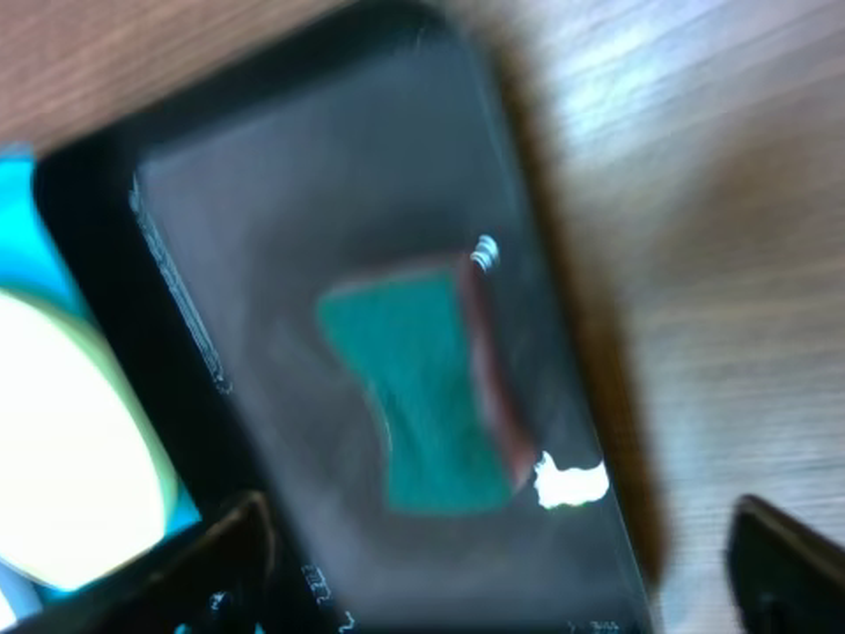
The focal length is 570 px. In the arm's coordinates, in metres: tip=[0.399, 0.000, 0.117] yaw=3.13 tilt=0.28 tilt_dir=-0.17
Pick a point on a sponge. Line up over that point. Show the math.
Sponge: at (402, 317)
Where the gripper would land: (592, 289)
Error right in the picture ~ -0.067 m
Error up in the picture ~ -0.013 m
Picture right, in the arm's axes = (cos(yaw), sin(yaw)) = (cos(3.13), sin(3.13)) = (-1.000, 0.012)
Picture up, in the arm's axes = (-sin(yaw), cos(yaw)) = (-0.012, -1.000)
Move = error right * picture right + error up * picture up = -0.067 * (-1.000, 0.012) + (-0.013) * (-0.012, -1.000) = (0.067, 0.012) m
Goal = tip + move = (0.399, 0.000) + (0.067, 0.012) = (0.466, 0.012) m
Length of the move = sqrt(0.067**2 + 0.012**2) = 0.068 m
Lined up before moving (within 0.02 m)? 0.068 >= 0.02, so no
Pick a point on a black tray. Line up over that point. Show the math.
Black tray: at (319, 168)
Where the gripper would land: (592, 289)
Error right in the picture ~ -0.105 m
Error up in the picture ~ 0.038 m
Picture right, in the arm's axes = (cos(yaw), sin(yaw)) = (cos(3.13), sin(3.13)) = (-1.000, 0.012)
Picture up, in the arm's axes = (-sin(yaw), cos(yaw)) = (-0.012, -1.000)
Move = error right * picture right + error up * picture up = -0.105 * (-1.000, 0.012) + 0.038 * (-0.012, -1.000) = (0.105, -0.039) m
Goal = tip + move = (0.399, 0.000) + (0.105, -0.039) = (0.504, -0.039) m
Length of the move = sqrt(0.105**2 + (-0.039)**2) = 0.112 m
Lined up before moving (within 0.02 m)? 0.112 >= 0.02, so no
